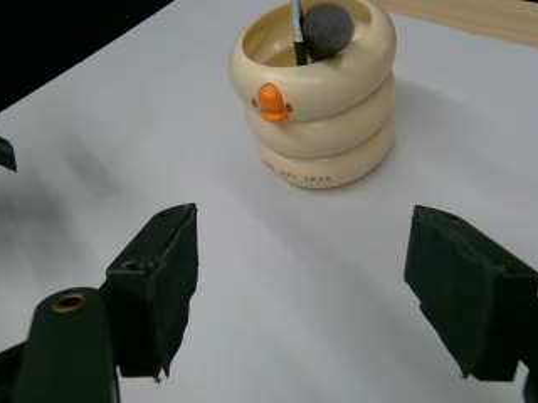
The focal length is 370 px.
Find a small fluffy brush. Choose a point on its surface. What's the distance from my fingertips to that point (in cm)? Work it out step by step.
Where the fingertips would meet: pixel (295, 222), depth ~ 11.2 cm
Small fluffy brush: pixel (328, 24), depth ~ 16.7 cm
Forward = object depth - fingertip depth = 16.7 - 11.2 = 5.5 cm
Right of the fingertips ~ 2.0 cm
Down from the fingertips ~ -8.8 cm
Distance = sqrt(forward**2 + right**2 + down**2) = sqrt(5.5**2 + 2.0**2 + (-8.8)**2) = 10.6 cm
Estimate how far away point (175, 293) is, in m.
0.081
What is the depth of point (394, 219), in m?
0.238
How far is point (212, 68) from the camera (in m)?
0.406
